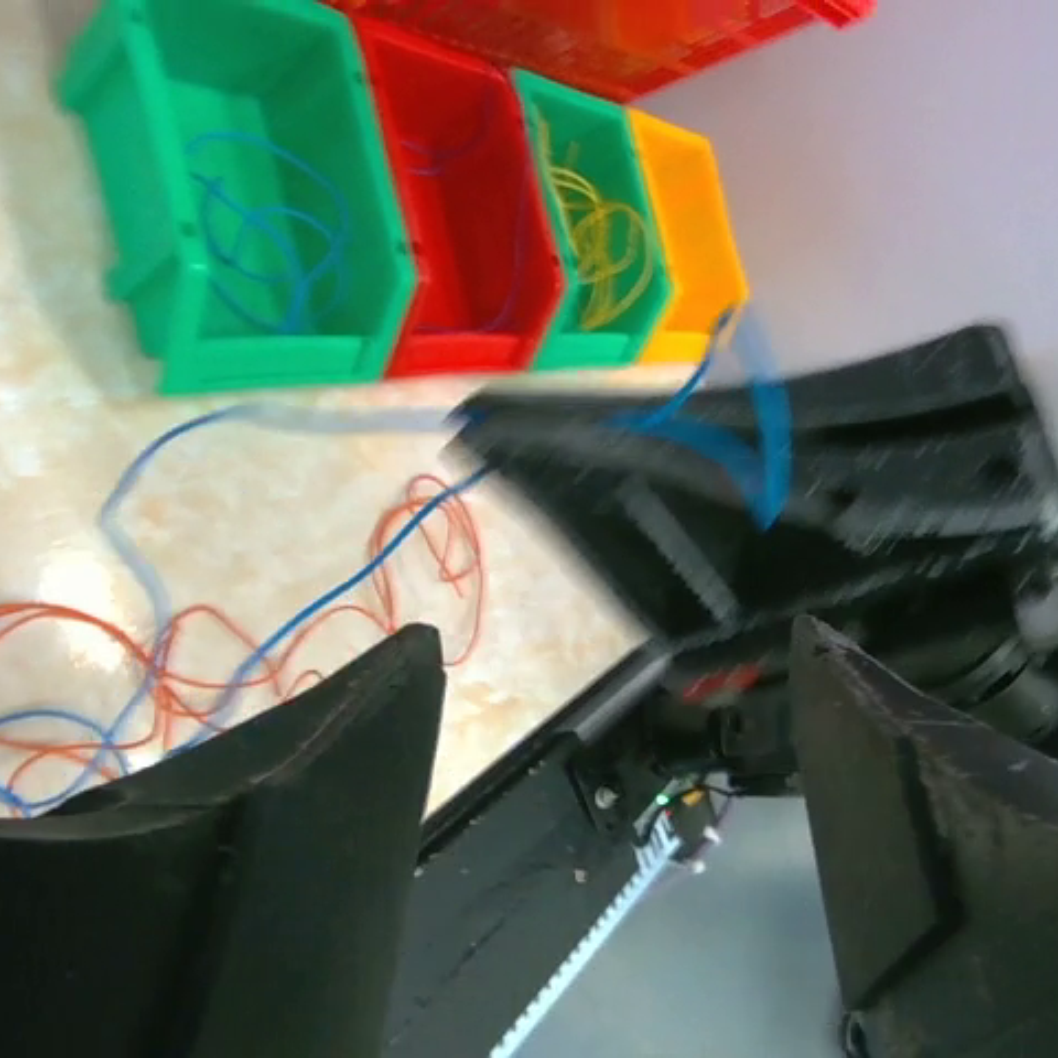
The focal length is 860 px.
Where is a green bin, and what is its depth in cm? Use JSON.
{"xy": [265, 270], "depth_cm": 46.0}
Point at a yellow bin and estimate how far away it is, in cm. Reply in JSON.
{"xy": [675, 155], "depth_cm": 71.1}
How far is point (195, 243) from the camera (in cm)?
35.0
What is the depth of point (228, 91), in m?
0.456
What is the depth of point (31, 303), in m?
0.371
